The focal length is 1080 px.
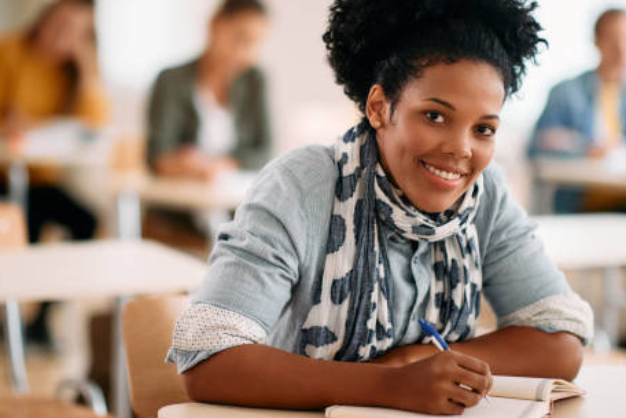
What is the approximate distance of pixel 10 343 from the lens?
2727 mm

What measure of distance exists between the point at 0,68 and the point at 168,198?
1504mm

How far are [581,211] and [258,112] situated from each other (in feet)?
4.23

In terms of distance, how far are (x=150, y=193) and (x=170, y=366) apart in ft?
6.55

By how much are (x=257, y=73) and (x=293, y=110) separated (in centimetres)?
258

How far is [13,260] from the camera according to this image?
7.92 ft

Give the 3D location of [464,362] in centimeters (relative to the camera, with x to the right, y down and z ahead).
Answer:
(17, 17, 123)

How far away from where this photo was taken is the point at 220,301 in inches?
51.6

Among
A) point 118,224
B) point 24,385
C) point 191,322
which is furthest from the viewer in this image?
point 118,224

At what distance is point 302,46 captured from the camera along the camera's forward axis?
22.0 feet

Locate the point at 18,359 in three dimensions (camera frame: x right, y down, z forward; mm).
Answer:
(-752, 384, 2763)

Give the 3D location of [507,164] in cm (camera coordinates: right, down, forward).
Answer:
(96, -22, 530)

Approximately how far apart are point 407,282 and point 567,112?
285cm

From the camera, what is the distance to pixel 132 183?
3.67 m

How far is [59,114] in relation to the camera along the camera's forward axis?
183 inches

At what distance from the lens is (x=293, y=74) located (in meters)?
6.75

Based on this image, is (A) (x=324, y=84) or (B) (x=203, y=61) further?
(A) (x=324, y=84)

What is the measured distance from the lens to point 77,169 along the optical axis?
7160mm

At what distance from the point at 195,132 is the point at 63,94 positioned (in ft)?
2.93

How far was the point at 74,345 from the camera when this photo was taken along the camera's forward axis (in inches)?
179

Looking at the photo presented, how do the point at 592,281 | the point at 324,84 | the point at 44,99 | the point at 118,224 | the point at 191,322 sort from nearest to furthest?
the point at 191,322 → the point at 118,224 → the point at 44,99 → the point at 592,281 → the point at 324,84

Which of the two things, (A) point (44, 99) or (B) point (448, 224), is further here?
(A) point (44, 99)

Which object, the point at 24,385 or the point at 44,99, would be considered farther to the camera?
the point at 44,99
